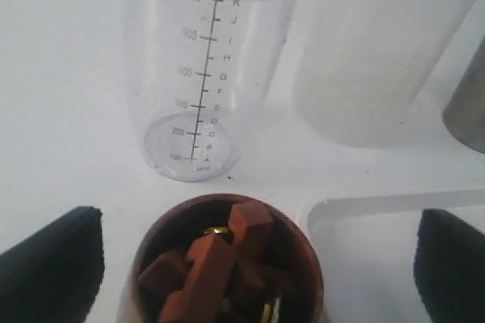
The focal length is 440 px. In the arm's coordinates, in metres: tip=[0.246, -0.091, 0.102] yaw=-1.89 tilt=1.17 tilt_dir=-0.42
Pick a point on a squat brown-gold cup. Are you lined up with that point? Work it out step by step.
Squat brown-gold cup: pixel (228, 277)
Spot straight below the gripper: (230, 293)
Error right in the image ≈ -0.001 m
Error up in the image ≈ 0.005 m
Image right, in the arm's axes = (cos(yaw), sin(yaw)) = (cos(-1.89), sin(-1.89)) = (-0.314, -0.949)
Image up, in the arm's axes = (-sin(yaw), cos(yaw)) = (0.949, -0.314)
Move = error right × image right + error up × image up = -0.001 × (-0.314, -0.949) + 0.005 × (0.949, -0.314) = (0.005, -0.001) m
Goal = tip + move = (0.246, -0.091) + (0.005, -0.001) = (0.251, -0.092) m
Distance to move = √(0.005² + (-0.001)²) = 0.005 m
Lined up (within 0.02 m)? 0.005 < 0.02, so yes
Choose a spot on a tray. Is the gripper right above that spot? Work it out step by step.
Tray: pixel (370, 277)
Spot straight below the gripper: (230, 293)
Error right in the image ≈ 0.094 m
Error up in the image ≈ 0.051 m
Image right, in the arm's axes = (cos(yaw), sin(yaw)) = (cos(-1.89), sin(-1.89)) = (-0.314, -0.949)
Image up, in the arm's axes = (-sin(yaw), cos(yaw)) = (0.949, -0.314)
Move = error right × image right + error up × image up = 0.094 × (-0.314, -0.949) + 0.051 × (0.949, -0.314) = (0.019, -0.105) m
Goal = tip + move = (0.246, -0.091) + (0.019, -0.105) = (0.265, -0.196) m
Distance to move = √(0.019² + (-0.105)²) = 0.107 m
Lined up (within 0.02 m)? 0.107 ≥ 0.02, so no
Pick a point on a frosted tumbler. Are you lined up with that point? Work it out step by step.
Frosted tumbler: pixel (388, 36)
Spot straight below the gripper: (230, 293)
Error right in the image ≈ 0.090 m
Error up in the image ≈ 0.161 m
Image right, in the arm's axes = (cos(yaw), sin(yaw)) = (cos(-1.89), sin(-1.89)) = (-0.314, -0.949)
Image up, in the arm's axes = (-sin(yaw), cos(yaw)) = (0.949, -0.314)
Move = error right × image right + error up × image up = 0.090 × (-0.314, -0.949) + 0.161 × (0.949, -0.314) = (0.125, -0.136) m
Goal = tip + move = (0.246, -0.091) + (0.125, -0.136) = (0.371, -0.227) m
Distance to move = √(0.125² + (-0.136)²) = 0.185 m
Lined up (within 0.02 m)? 0.185 ≥ 0.02, so no
